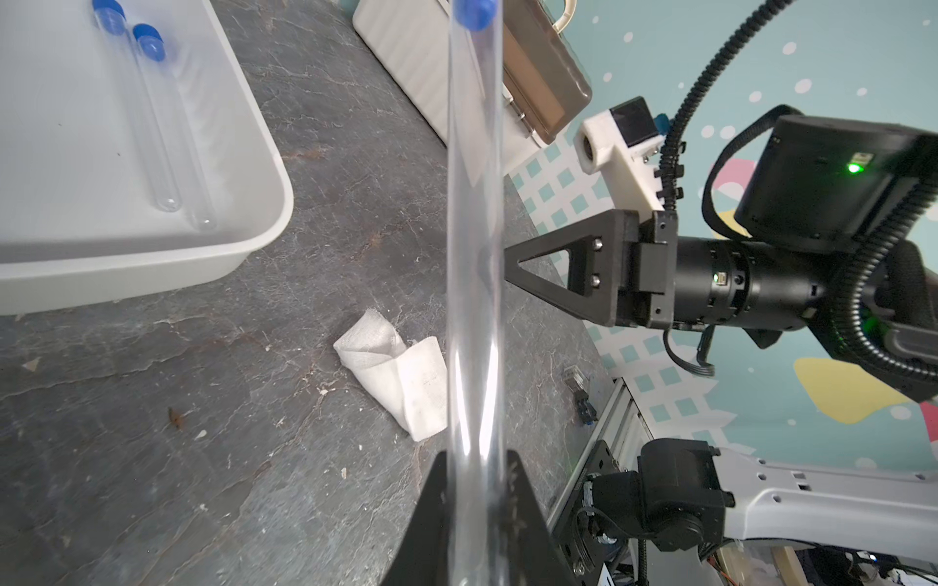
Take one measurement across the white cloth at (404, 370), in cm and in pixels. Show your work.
Physical size ≈ 6.8 cm
Edges: (375, 398), (437, 339)
Size in the image = √((437 - 375)² + (398 - 339)²) = 86 px
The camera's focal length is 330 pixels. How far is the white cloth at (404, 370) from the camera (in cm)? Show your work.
Distance from the camera = focal length · physical size / size in the image = 330 · 6.8 / 86 = 26.1 cm
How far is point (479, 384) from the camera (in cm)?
6.9
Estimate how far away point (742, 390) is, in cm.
56.8
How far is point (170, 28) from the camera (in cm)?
25.4
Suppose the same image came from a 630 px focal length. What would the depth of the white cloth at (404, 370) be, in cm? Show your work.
Distance from the camera = focal length · physical size / size in the image = 630 · 6.8 / 86 = 49.8 cm
